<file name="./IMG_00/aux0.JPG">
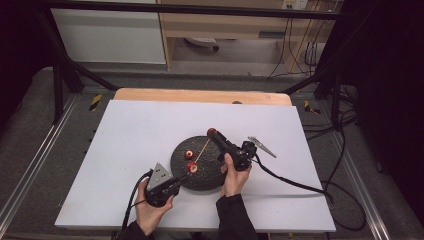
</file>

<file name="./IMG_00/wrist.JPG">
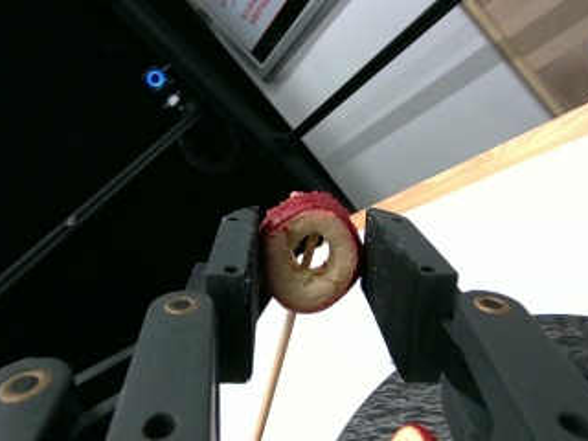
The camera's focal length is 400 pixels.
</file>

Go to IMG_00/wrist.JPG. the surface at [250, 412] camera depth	39.9 centimeters
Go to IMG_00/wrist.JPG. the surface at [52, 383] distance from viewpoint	5.4 centimeters
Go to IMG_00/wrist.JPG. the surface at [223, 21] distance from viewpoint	157.7 centimeters
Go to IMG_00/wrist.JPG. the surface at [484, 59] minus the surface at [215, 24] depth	-25.2 centimeters
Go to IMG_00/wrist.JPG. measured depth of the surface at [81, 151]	117.9 centimeters
